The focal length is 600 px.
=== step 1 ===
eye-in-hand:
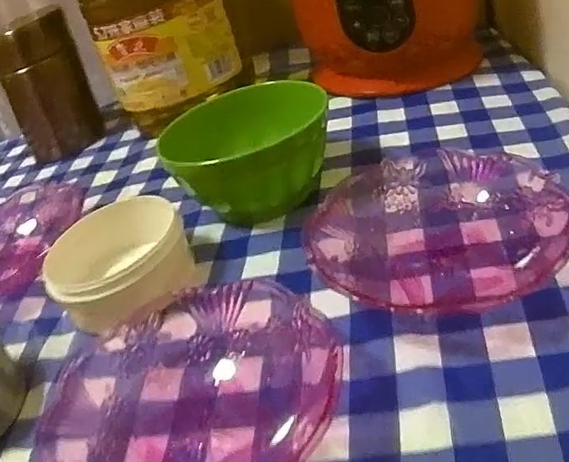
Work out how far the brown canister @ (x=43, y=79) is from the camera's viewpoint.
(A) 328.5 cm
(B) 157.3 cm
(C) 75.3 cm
(C) 75.3 cm
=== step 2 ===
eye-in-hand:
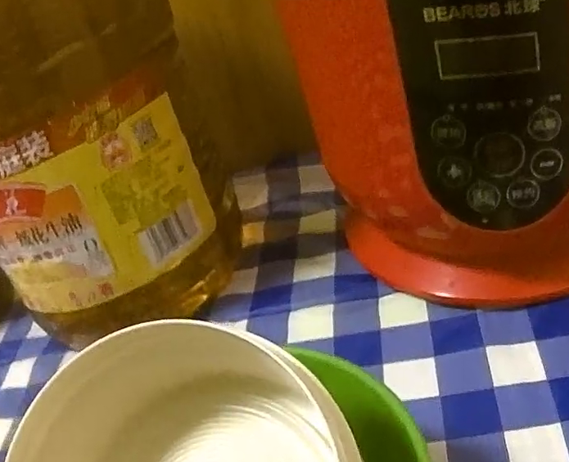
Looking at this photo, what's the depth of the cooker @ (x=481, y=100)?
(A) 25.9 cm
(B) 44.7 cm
(A) 25.9 cm
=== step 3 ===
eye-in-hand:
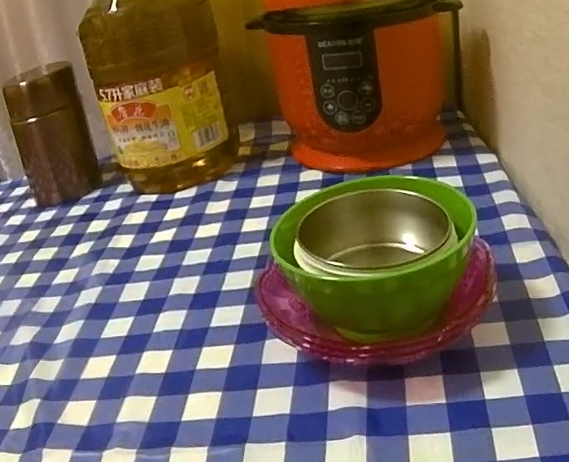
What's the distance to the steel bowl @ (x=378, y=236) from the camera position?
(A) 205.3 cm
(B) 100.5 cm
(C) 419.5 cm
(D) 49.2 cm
(D) 49.2 cm
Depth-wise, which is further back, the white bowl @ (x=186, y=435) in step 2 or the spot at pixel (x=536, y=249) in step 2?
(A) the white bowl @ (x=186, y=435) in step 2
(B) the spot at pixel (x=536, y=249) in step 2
(B) the spot at pixel (x=536, y=249) in step 2
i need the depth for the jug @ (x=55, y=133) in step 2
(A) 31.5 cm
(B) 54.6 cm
(A) 31.5 cm
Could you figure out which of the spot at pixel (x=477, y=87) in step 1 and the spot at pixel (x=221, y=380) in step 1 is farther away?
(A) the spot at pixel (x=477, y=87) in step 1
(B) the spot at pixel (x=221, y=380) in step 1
(A) the spot at pixel (x=477, y=87) in step 1
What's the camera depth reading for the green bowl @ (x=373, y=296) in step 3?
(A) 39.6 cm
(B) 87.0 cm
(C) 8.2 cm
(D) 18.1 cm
(A) 39.6 cm
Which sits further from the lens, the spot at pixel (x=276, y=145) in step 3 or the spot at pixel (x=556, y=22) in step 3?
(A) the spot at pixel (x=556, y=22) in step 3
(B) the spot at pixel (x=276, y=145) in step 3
(B) the spot at pixel (x=276, y=145) in step 3
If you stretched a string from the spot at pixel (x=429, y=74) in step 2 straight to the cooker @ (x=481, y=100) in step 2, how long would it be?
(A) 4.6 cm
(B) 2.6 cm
(B) 2.6 cm
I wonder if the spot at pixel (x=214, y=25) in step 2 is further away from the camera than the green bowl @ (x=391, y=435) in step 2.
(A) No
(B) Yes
(B) Yes
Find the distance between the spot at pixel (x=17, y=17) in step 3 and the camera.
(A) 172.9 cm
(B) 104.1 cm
(A) 172.9 cm
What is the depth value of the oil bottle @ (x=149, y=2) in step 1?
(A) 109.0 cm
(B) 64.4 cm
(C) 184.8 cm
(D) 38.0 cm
(B) 64.4 cm
